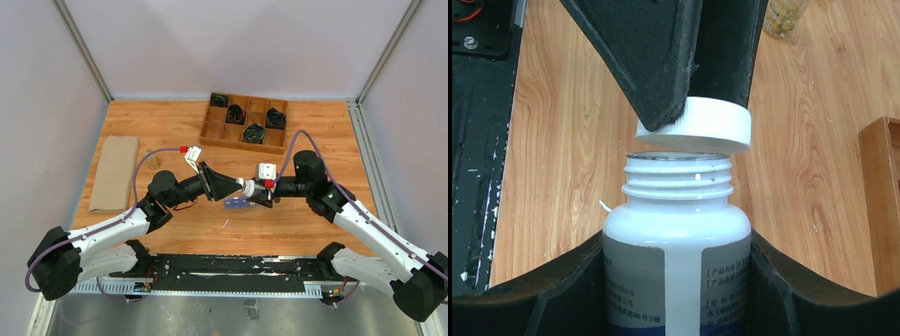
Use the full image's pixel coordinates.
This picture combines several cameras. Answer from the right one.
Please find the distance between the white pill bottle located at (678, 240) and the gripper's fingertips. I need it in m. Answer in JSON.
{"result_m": 0.060}
